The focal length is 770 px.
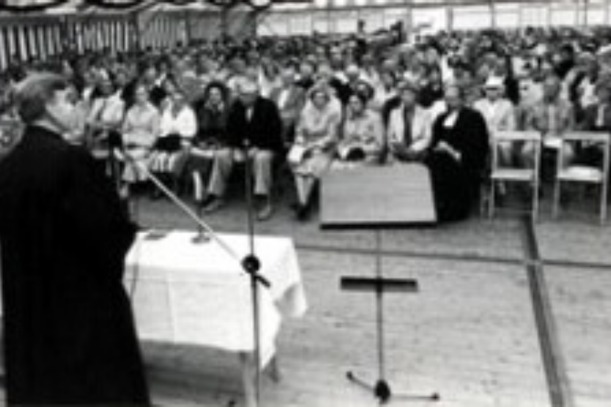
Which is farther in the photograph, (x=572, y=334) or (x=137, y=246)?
(x=572, y=334)

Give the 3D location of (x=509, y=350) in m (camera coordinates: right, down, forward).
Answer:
(1.22, 0.88, 4.62)

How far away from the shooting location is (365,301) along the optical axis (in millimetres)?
5441

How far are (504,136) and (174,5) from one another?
14711 mm

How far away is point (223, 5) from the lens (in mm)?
19359

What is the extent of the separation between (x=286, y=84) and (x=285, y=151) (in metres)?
2.23

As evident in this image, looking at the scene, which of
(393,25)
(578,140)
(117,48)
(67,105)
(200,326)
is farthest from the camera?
(393,25)

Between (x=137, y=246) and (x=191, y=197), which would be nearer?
(x=137, y=246)

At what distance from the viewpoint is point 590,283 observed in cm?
573

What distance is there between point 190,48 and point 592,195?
1341cm

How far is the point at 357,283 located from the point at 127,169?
4.72 m

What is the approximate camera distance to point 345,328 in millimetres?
5000

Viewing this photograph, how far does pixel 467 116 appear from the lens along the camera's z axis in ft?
24.5

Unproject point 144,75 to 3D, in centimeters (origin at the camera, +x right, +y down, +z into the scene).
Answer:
(-233, -186, 1120)

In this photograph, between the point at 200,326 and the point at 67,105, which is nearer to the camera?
the point at 67,105

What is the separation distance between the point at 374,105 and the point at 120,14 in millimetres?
14693

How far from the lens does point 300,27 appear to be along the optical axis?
34156 mm

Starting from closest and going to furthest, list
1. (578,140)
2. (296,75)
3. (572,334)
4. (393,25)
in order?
1. (572,334)
2. (578,140)
3. (296,75)
4. (393,25)

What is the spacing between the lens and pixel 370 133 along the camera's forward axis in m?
7.82

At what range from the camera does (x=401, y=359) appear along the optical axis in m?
4.54

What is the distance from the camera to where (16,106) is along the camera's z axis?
294 cm

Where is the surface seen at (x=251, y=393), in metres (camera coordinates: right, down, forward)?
(-0.27, 0.96, 3.91)

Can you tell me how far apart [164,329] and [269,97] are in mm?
5866
